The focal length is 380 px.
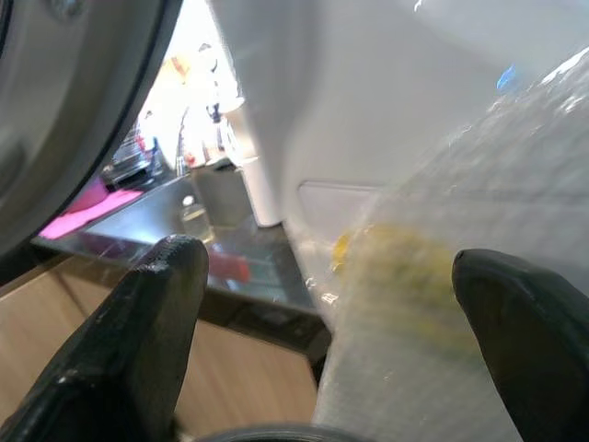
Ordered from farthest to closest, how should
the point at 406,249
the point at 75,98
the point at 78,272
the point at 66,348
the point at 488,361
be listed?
the point at 78,272 > the point at 406,249 > the point at 75,98 > the point at 488,361 > the point at 66,348

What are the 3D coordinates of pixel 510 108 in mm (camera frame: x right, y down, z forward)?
(62, -33, 109)

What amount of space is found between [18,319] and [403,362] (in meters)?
1.041

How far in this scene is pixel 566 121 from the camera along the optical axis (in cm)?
9.9

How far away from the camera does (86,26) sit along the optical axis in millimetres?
101

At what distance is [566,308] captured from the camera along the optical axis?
65 millimetres

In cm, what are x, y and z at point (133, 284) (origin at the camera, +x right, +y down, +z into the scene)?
(-3.2, 1.2, 7.0)

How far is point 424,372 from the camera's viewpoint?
0.568 feet

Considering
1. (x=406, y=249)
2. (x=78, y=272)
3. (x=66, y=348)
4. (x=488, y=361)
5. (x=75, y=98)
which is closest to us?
(x=66, y=348)

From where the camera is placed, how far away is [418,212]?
13.2cm

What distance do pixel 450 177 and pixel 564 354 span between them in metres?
0.071

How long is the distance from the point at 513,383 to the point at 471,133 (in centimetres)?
7.4

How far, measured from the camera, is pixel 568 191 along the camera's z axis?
0.102 m

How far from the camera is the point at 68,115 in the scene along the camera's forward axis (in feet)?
0.367

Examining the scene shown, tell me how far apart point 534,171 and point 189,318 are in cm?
10.1

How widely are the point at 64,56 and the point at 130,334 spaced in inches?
3.40

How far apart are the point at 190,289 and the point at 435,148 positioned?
0.302ft

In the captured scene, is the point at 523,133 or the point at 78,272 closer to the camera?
the point at 523,133

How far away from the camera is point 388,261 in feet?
0.478

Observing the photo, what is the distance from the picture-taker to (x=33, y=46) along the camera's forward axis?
0.327 feet

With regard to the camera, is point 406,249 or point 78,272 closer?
point 406,249

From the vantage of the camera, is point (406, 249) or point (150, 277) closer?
point (150, 277)

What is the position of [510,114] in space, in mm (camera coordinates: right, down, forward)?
(62, -31, 109)
